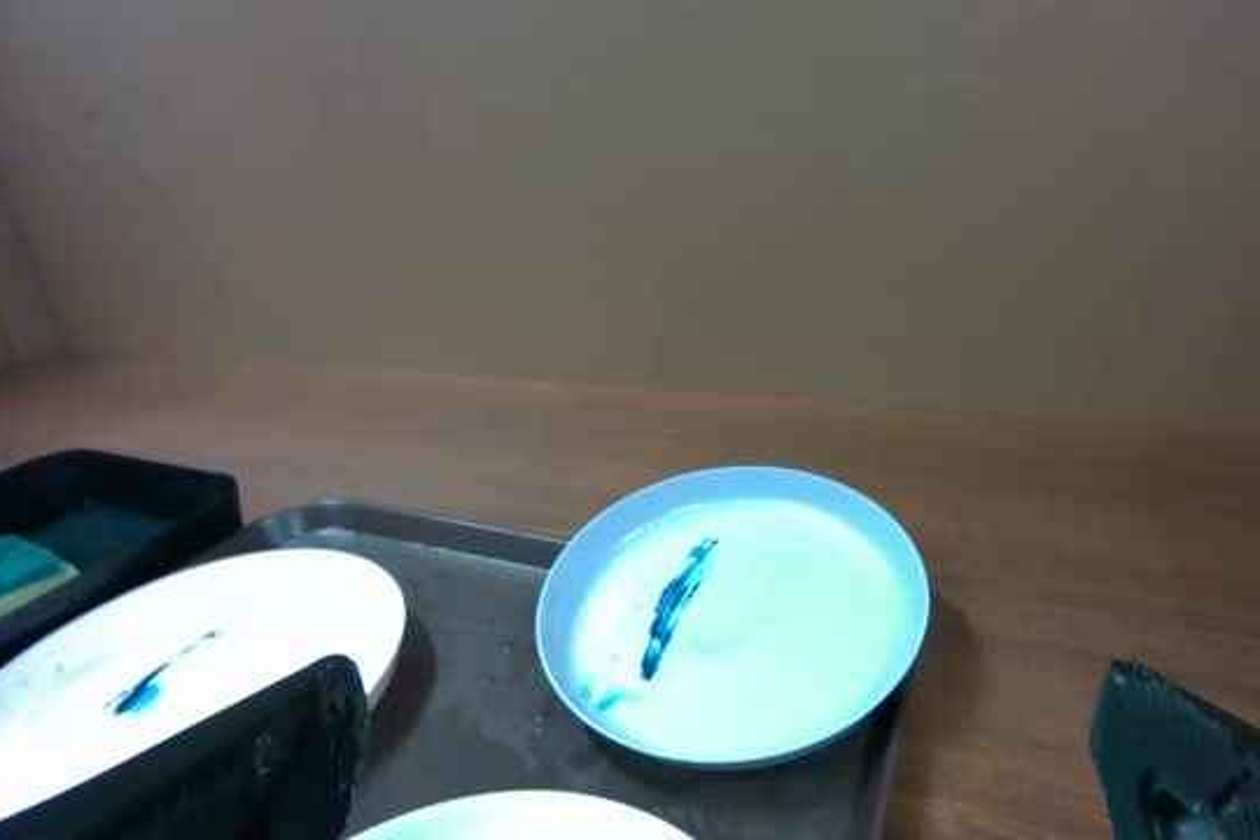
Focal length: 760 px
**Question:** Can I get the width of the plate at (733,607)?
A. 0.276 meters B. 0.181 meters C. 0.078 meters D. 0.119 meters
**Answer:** B

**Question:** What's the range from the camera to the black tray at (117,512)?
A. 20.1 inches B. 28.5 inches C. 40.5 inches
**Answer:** A

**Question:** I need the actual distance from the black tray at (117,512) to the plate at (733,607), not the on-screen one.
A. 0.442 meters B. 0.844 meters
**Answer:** A

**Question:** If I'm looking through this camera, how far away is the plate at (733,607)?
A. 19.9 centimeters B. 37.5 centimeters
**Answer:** B

